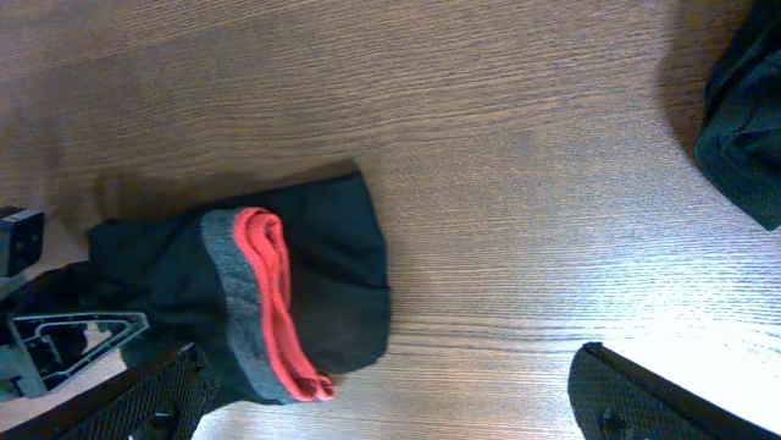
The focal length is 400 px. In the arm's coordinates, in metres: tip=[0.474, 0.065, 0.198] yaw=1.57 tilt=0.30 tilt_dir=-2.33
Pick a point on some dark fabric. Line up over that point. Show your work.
Dark fabric: pixel (738, 142)
Going straight down, the gripper lands at: (450, 207)
Offset right in the picture ≈ 0.166 m
Offset up in the picture ≈ 0.049 m
Picture right, in the arm's axes = (cos(yaw), sin(yaw)) = (cos(1.57), sin(1.57)) = (0.001, 1.000)
Picture up, in the arm's axes = (-sin(yaw), cos(yaw)) = (-1.000, 0.001)
Move = offset right × picture right + offset up × picture up = 0.166 × (0.001, 1.000) + 0.049 × (-1.000, 0.001) = (-0.049, 0.166) m
Goal = tip + move = (0.474, 0.065) + (-0.049, 0.166) = (0.425, 0.231) m
Distance to move = √((-0.049)² + 0.166²) = 0.173 m
Already lined up (within 0.02 m)? 0.173 ≥ 0.02, so no
